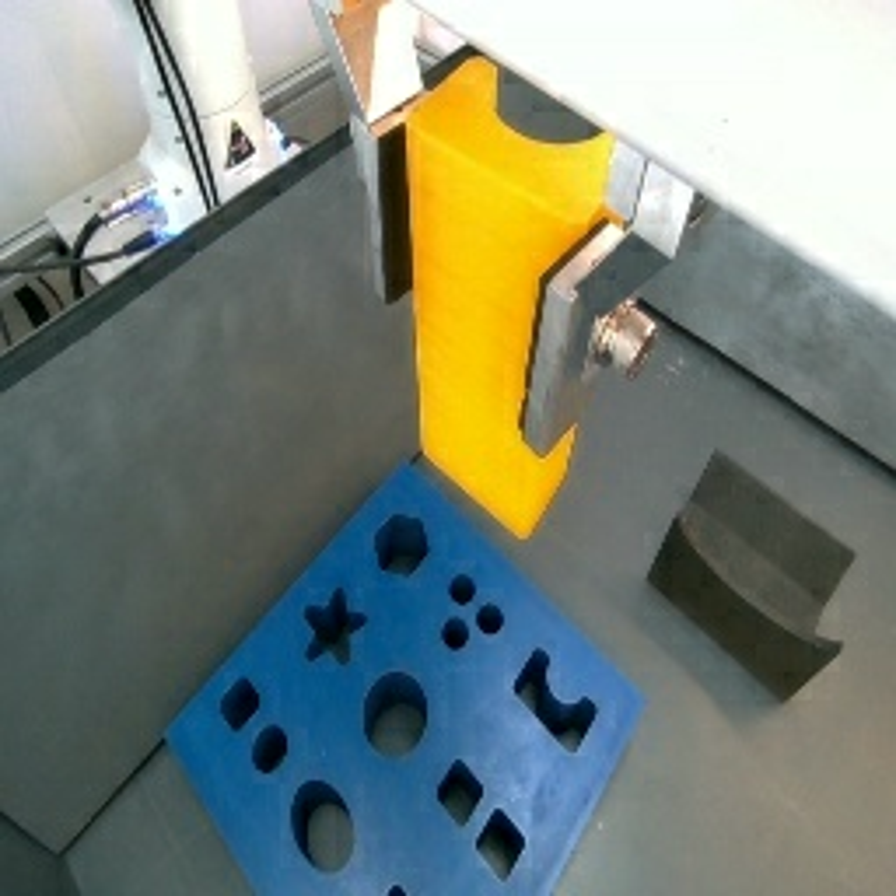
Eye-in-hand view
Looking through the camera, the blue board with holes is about forty-one centimetres away.
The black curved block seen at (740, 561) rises six centimetres from the table.
